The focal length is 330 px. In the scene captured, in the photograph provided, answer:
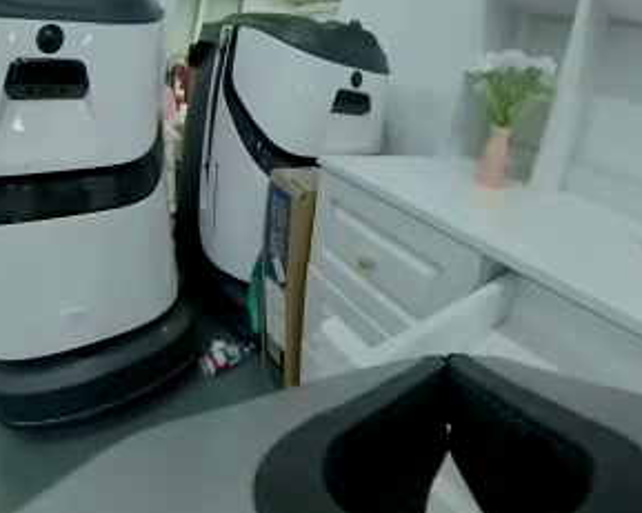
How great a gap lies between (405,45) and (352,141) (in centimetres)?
48.2

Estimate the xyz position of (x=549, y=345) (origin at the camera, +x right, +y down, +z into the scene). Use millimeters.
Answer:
(299, 135, 383)

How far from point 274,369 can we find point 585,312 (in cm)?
88.4

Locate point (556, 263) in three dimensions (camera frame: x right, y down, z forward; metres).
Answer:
(0.277, 0.017, 0.336)

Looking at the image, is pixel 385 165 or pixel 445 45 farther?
pixel 445 45

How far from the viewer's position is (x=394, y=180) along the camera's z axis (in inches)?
22.21

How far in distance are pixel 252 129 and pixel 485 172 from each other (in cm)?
66.4

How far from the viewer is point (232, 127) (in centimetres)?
99.2

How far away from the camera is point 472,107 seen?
0.730 m

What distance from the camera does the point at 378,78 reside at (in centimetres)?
100.4

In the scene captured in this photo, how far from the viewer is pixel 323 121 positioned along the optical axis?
3.113 feet

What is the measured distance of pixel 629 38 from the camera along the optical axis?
0.474 metres

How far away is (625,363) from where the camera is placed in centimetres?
29.6

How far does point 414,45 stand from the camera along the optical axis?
3.507ft

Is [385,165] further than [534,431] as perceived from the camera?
Yes

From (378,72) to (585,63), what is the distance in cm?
66.1

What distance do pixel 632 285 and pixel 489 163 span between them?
1.285ft

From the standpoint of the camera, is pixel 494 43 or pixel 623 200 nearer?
pixel 623 200

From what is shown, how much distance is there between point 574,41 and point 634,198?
0.435 m

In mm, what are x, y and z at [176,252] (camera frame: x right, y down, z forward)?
(-612, -9, 1487)

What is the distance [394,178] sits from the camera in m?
0.580

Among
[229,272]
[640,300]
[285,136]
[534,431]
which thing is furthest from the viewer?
[229,272]

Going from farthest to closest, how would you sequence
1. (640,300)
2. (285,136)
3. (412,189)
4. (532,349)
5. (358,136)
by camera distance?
(358,136) > (285,136) > (412,189) > (532,349) > (640,300)
